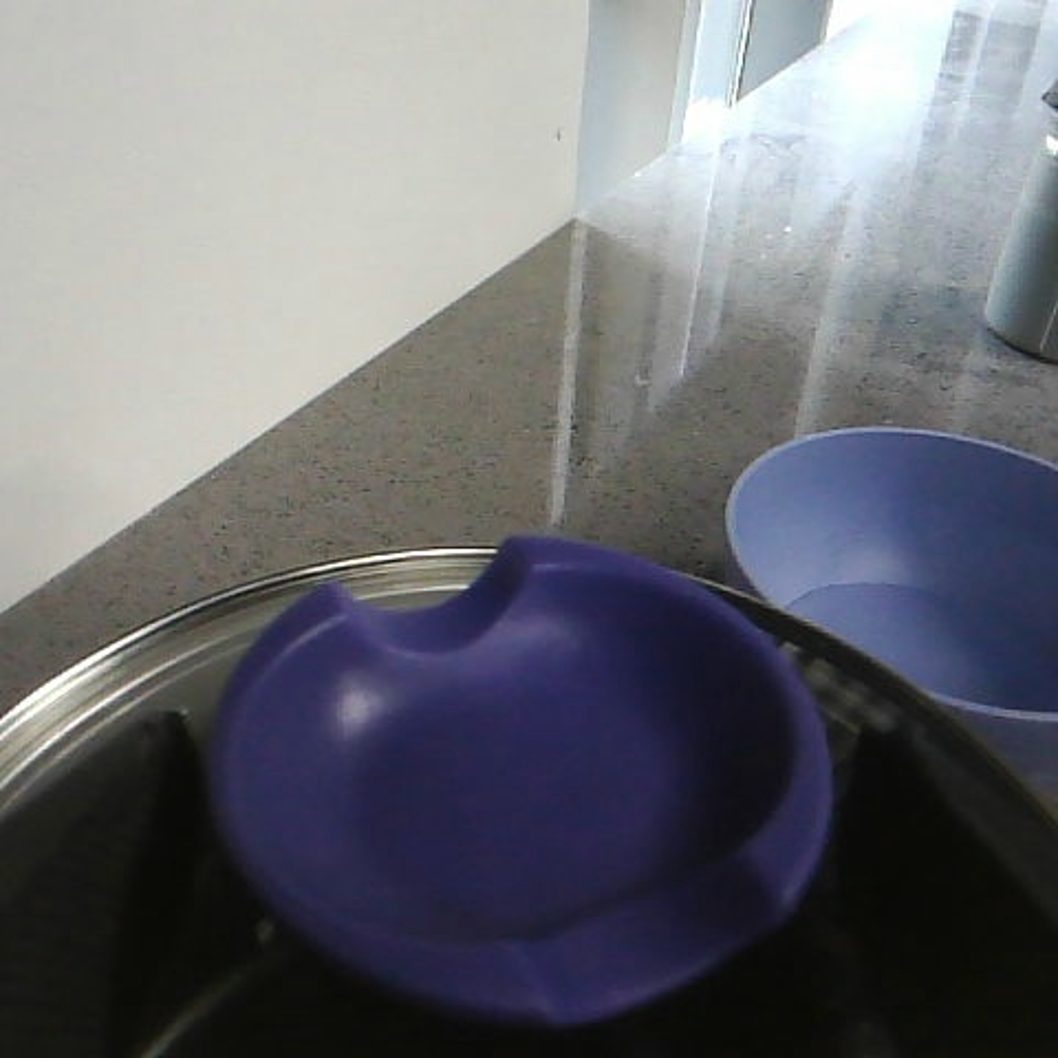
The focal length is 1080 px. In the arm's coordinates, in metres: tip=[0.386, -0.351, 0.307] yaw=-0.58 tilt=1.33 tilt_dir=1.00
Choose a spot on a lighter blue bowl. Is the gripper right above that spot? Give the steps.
Lighter blue bowl: pixel (962, 556)
Spot straight below the gripper: (526, 794)
Gap right in the picture: about 0.172 m
Gap up in the picture: about 0.257 m
Picture right, in the arm's axes = (cos(yaw), sin(yaw)) = (cos(-0.58), sin(-0.58)) = (0.836, -0.548)
Picture up, in the arm's axes = (-sin(yaw), cos(yaw)) = (0.548, 0.836)
Move = gap right * picture right + gap up * picture up = 0.172 * (0.836, -0.548) + 0.257 * (0.548, 0.836) = (0.285, 0.121) m
Goal = tip + move = (0.386, -0.351) + (0.285, 0.121) = (0.671, -0.230) m
Length of the move = sqrt(0.285^2 + 0.121^2) = 0.310 m
Lined up (within 0.02 m)? 0.310 >= 0.02, so no
